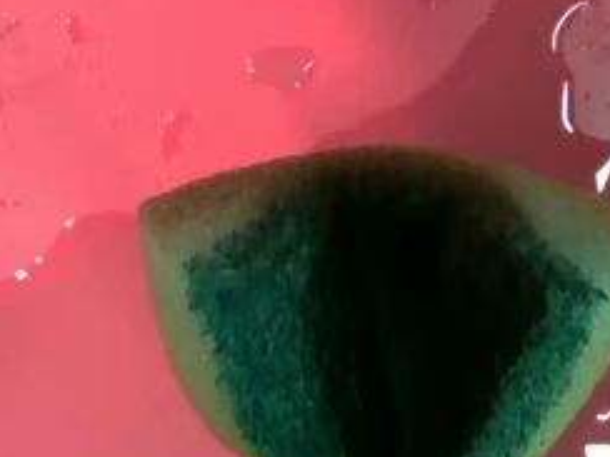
Q: Quick one: depth of the surface at 333,245, in m? Return JSON.
A: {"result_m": 0.084}
Q: If you stretched a string from the surface at 111,3 straight to the surface at 396,418, how long would it be, in m? Return JSON.
A: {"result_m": 0.100}
Q: What distance separates the surface at 511,53 from the camera, in m? Return JSON.
A: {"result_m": 0.163}
Q: Looking from the camera, how much further away is the surface at 573,151 than the surface at 111,3, in m? Return JSON.
A: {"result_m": 0.029}
Q: How far back from the lens is the surface at 71,156, in m? Return JSON.
A: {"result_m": 0.155}
Q: What's the distance from my viewpoint to the surface at 396,418, in m? Return JSON.
A: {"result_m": 0.075}
